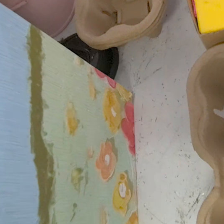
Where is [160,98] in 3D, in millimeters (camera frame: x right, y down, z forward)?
(55, -13, 305)

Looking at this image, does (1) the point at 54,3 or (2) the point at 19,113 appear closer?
(2) the point at 19,113

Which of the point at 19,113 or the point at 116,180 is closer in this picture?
the point at 19,113

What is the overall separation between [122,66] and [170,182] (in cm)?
14.1

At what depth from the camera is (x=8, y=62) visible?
0.181 meters

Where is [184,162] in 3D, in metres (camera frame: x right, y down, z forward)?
(0.074, 0.048, 0.275)

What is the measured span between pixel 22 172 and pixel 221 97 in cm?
17.8

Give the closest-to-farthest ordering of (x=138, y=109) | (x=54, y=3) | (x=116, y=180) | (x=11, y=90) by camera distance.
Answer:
(x=11, y=90)
(x=116, y=180)
(x=138, y=109)
(x=54, y=3)

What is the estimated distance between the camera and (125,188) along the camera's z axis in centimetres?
27.4

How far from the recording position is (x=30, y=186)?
0.585 ft

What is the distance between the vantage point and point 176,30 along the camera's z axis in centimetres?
31.2

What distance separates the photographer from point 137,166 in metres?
0.302

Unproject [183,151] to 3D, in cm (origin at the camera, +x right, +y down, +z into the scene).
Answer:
(7.4, 3.8, 27.8)

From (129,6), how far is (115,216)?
22.8 centimetres

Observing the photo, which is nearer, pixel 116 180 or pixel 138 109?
pixel 116 180

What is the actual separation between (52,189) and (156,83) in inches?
6.49

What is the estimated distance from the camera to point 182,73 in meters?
0.297

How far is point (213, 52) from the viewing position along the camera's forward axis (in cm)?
23.5

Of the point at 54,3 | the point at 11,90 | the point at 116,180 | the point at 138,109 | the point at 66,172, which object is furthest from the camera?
the point at 54,3

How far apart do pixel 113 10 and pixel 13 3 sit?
110 millimetres

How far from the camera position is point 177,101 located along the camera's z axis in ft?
0.960

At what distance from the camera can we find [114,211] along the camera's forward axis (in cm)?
25.2

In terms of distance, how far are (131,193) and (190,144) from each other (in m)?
0.074
